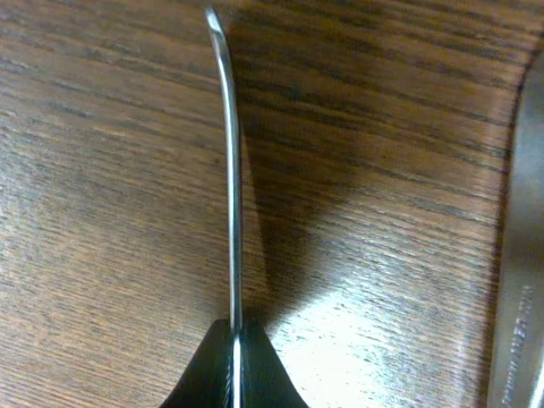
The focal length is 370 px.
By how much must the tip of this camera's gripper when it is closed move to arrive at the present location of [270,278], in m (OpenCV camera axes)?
(0.010, -0.016, -0.003)

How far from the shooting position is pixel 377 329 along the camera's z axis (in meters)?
0.094

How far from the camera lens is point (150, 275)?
3.66 inches

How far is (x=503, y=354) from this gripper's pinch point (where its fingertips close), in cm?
6.6

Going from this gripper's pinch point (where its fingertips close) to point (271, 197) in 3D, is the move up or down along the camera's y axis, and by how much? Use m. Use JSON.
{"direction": "up", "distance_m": 0.036}

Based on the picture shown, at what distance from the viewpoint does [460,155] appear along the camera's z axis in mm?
80

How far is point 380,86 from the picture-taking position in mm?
75

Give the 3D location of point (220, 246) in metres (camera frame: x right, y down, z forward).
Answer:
(-0.013, 0.010, 0.089)

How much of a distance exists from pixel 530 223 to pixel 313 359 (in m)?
0.059

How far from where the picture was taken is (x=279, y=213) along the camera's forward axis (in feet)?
0.279

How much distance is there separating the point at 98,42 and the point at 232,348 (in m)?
0.077

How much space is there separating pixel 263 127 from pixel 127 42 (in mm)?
34

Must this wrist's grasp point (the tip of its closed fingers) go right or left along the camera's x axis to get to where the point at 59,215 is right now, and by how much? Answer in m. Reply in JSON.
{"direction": "left", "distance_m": 0.044}

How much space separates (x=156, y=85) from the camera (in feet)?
0.253

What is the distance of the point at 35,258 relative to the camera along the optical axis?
0.306 feet

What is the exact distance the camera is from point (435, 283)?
3.53 inches

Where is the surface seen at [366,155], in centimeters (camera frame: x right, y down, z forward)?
(2.0, -1.0, 8.0)

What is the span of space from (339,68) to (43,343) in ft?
0.362

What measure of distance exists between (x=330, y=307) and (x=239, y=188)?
0.123ft

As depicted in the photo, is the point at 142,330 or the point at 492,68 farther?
the point at 142,330

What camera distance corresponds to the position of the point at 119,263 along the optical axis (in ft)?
0.303

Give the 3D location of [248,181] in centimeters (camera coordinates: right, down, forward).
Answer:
(-0.5, -0.5, 8.3)

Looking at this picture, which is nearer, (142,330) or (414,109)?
(414,109)
